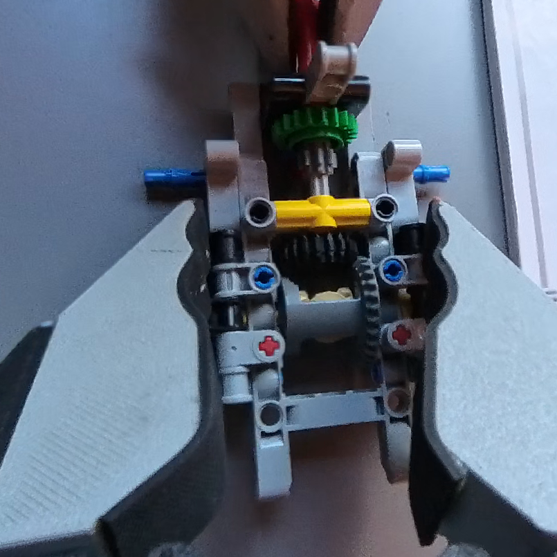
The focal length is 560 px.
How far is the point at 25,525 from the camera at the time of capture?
0.217 feet

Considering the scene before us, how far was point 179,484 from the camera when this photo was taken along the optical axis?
0.071 m

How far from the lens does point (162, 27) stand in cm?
16.4

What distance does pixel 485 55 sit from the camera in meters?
0.181

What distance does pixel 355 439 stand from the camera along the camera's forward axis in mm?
155

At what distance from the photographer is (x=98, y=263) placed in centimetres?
15.2

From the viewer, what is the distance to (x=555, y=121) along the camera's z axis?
0.576ft

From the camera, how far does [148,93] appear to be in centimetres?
16.1

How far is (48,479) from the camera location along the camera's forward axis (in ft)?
0.233
